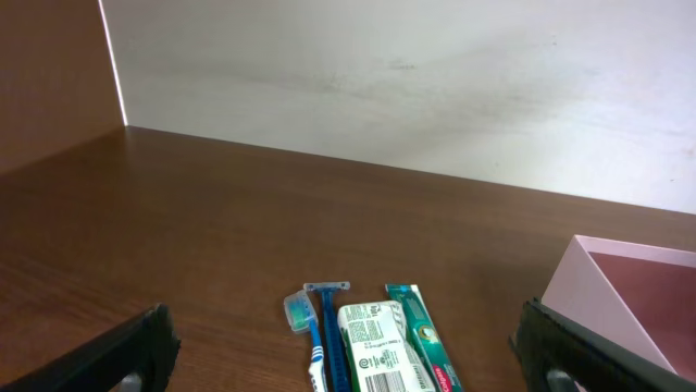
Left/right offset of the toothbrush located at [300, 314] with respect to the end effector (millimetres)? Positive means right. -> -41
How far forward is the toothbrush located at [300, 314], measured from the fingertips along where the gripper points (millimetres)? -> 164
